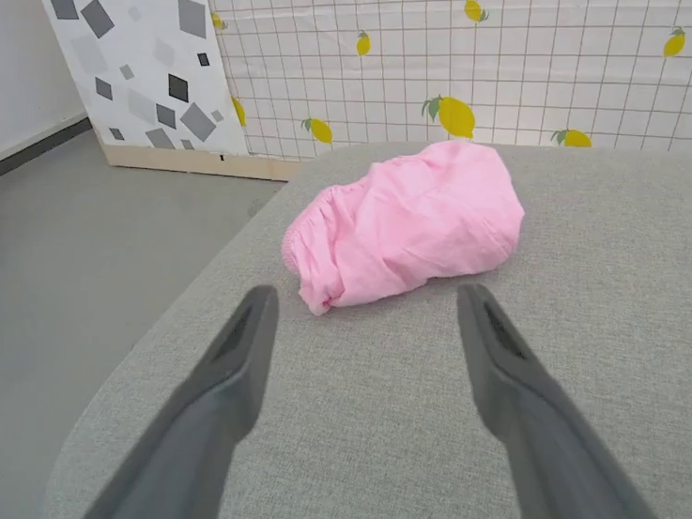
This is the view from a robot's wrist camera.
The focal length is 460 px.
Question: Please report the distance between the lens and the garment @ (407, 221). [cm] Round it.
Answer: 29cm.

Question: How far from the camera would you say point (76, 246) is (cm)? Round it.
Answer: 118cm.

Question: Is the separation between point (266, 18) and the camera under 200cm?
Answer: Yes.

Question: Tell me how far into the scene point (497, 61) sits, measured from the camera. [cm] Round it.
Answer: 92cm.

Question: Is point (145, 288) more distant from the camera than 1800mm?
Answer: No.

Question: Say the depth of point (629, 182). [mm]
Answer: 410mm.

